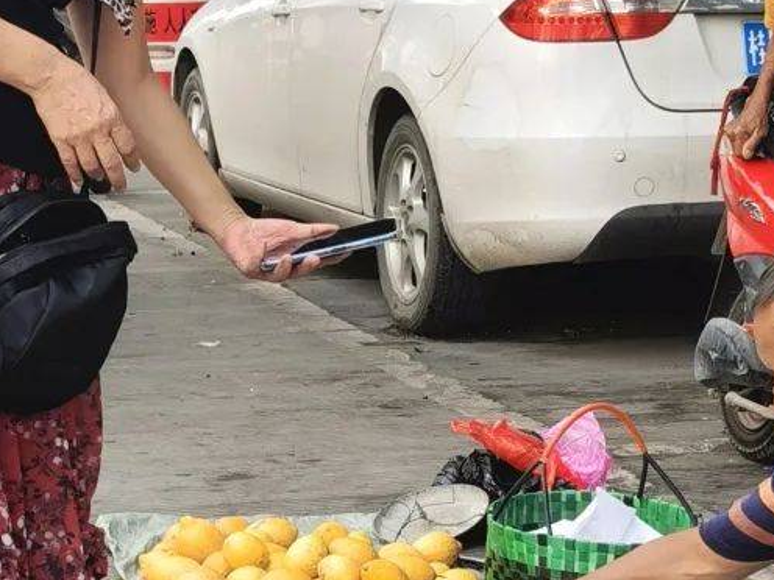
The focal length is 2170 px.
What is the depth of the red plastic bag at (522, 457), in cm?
519.1
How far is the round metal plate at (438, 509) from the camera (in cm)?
506.6
